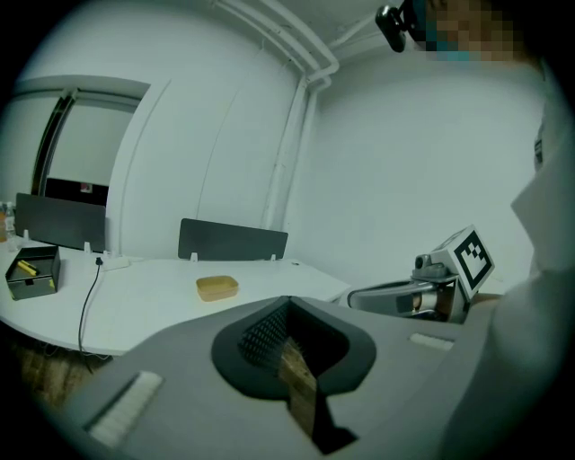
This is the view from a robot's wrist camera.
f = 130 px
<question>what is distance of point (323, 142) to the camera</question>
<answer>approx. 1251mm</answer>
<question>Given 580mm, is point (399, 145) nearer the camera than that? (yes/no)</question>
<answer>no</answer>
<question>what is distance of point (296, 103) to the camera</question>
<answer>approx. 1064mm</answer>
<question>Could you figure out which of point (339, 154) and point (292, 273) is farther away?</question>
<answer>point (339, 154)</answer>
